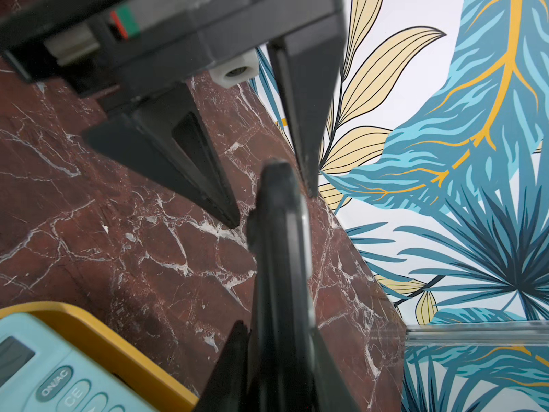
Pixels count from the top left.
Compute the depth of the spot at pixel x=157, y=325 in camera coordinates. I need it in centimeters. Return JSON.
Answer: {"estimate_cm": 26.9}
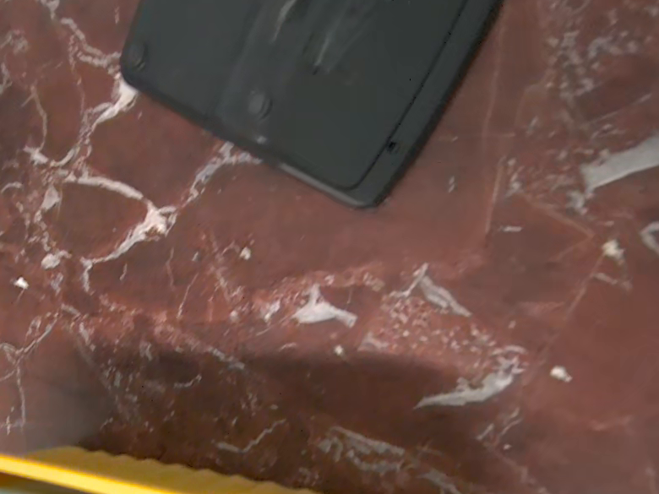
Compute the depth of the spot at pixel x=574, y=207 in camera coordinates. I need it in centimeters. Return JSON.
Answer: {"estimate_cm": 21.2}
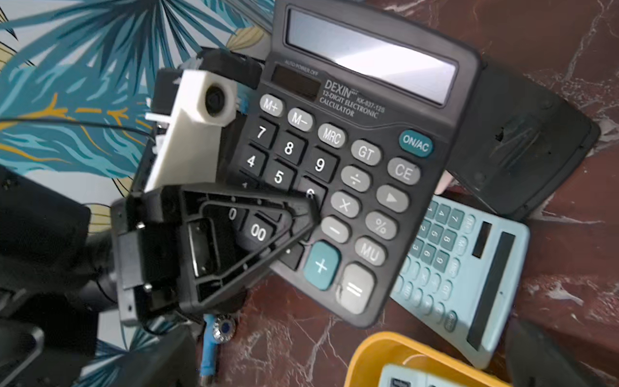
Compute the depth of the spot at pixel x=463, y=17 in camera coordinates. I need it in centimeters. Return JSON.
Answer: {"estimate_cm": 40.6}
